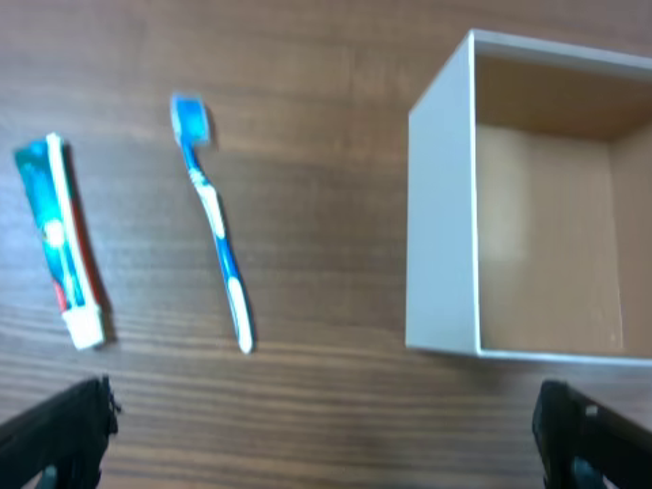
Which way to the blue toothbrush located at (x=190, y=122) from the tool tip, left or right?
Left.
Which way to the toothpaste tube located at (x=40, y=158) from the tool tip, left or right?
Left.
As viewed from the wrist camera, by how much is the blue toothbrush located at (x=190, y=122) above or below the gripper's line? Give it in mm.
13 millimetres up.
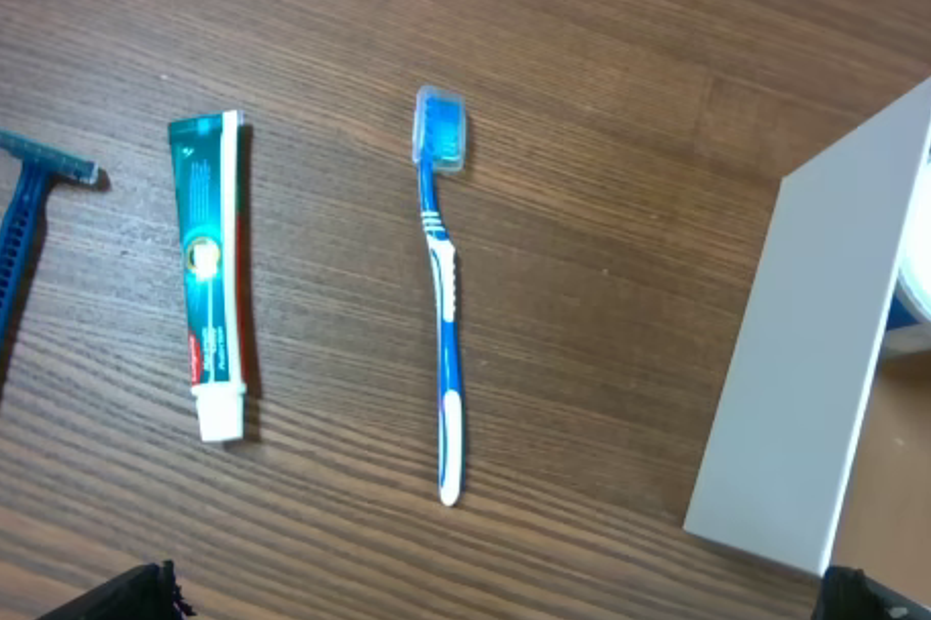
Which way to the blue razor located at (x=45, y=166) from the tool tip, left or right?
Left.
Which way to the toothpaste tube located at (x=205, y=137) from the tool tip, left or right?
Left.
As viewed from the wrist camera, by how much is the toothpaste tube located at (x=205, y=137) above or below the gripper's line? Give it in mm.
35 millimetres up.
